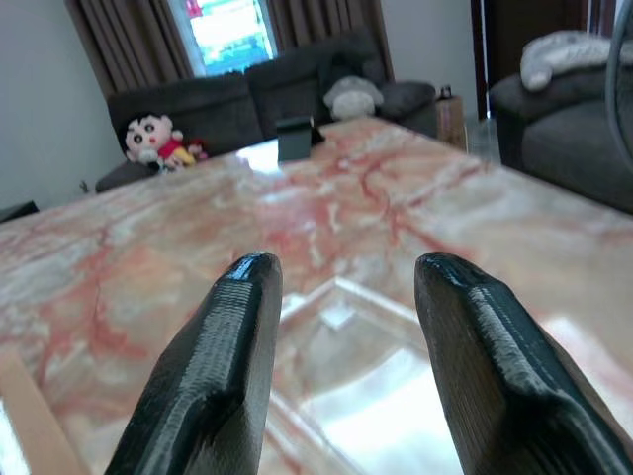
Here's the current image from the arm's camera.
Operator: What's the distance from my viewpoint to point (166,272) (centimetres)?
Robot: The distance between the camera and point (166,272) comes out to 41.7 cm.
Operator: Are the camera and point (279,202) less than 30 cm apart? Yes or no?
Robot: No
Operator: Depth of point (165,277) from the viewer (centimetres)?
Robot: Relative to the camera, point (165,277) sits at a depth of 40.8 cm.
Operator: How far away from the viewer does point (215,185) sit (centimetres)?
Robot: In camera coordinates, point (215,185) has a depth of 67.6 cm.
